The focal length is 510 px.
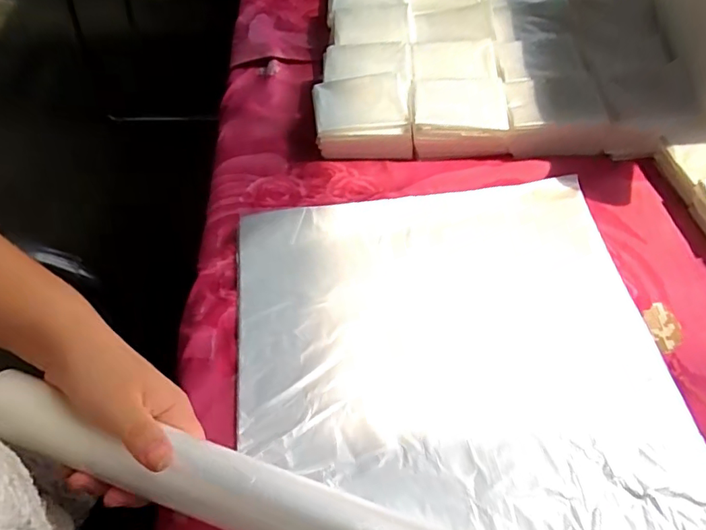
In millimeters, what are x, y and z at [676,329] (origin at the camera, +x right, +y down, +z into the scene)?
(245, 49, 383)

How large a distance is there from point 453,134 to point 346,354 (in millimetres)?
224

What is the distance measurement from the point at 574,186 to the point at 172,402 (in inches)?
14.70

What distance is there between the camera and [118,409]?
0.284 metres

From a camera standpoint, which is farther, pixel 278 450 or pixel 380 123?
pixel 380 123

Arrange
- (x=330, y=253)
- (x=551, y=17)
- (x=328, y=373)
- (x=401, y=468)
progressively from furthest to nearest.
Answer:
(x=551, y=17) → (x=330, y=253) → (x=328, y=373) → (x=401, y=468)

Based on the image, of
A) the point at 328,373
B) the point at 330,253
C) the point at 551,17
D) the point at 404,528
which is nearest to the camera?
the point at 404,528

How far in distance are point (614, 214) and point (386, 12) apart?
302mm

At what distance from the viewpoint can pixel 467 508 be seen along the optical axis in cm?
31.5

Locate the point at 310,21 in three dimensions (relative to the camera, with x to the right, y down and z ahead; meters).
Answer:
(-0.051, -0.294, 0.614)

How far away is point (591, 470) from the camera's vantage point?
1.069 ft

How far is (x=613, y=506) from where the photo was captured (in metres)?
0.314

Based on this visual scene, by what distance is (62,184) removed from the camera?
1.763m

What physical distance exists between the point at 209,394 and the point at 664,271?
37.0cm

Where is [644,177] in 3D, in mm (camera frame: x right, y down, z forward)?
(266, -80, 464)

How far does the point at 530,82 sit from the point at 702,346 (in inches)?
10.52

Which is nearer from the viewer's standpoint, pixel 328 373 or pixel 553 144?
pixel 328 373

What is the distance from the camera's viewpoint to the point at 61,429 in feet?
0.960

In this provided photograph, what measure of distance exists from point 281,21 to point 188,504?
1.807 feet

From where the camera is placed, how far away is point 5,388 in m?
0.306

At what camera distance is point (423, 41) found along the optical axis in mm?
516

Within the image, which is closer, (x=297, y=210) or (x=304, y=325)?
(x=304, y=325)

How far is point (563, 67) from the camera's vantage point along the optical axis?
48.3 cm
